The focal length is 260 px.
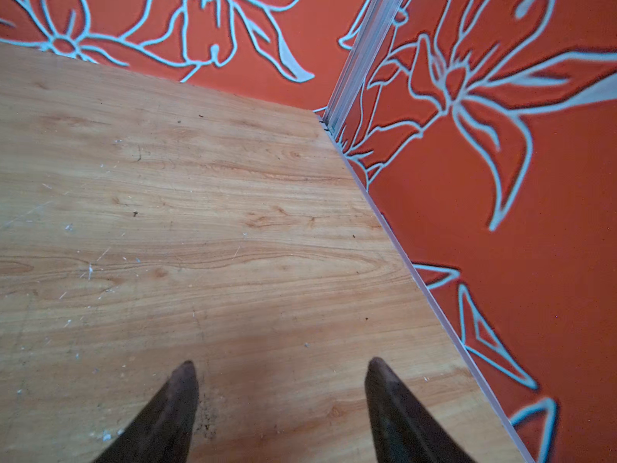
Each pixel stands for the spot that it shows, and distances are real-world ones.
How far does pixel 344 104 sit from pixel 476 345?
1.432 feet

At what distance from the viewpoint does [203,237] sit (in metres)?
0.228

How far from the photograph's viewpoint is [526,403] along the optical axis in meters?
0.290

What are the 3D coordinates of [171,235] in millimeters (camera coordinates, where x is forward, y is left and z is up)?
(216, 122, -3)

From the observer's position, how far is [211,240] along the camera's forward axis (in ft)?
0.756

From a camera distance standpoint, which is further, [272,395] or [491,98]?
[491,98]

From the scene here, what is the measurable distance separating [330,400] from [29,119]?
0.371 m

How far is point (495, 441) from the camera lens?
0.222 meters

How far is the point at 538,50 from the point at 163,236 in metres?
0.400

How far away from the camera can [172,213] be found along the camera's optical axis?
231mm

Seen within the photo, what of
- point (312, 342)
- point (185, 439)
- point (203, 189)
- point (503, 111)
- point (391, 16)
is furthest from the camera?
point (391, 16)

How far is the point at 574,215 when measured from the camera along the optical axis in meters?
0.259

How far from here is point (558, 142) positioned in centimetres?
26.8

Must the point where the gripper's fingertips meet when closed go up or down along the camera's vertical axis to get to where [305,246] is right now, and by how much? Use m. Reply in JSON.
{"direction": "up", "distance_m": 0.033}

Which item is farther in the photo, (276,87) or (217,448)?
(276,87)

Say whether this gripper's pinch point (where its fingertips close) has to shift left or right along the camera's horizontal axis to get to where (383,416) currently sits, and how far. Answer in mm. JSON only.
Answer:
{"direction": "right", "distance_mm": 34}

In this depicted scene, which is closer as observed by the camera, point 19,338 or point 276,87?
point 19,338

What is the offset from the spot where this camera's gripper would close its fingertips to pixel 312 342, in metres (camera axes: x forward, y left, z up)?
(0.114, -0.013, -0.035)

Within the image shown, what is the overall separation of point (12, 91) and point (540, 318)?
0.590 metres

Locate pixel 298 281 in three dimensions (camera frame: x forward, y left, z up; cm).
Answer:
(24.1, 1.1, -4.3)

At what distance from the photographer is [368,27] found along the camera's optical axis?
452 millimetres

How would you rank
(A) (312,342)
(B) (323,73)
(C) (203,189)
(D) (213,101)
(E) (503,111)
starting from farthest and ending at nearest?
(B) (323,73) → (D) (213,101) → (E) (503,111) → (C) (203,189) → (A) (312,342)

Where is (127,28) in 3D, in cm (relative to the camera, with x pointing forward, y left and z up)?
(34.5, 26.7, 27.9)

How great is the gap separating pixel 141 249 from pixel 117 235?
0.023 meters

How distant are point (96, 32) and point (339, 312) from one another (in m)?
0.482

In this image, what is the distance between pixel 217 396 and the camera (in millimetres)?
160

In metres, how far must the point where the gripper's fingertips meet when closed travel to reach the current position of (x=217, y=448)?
0.094
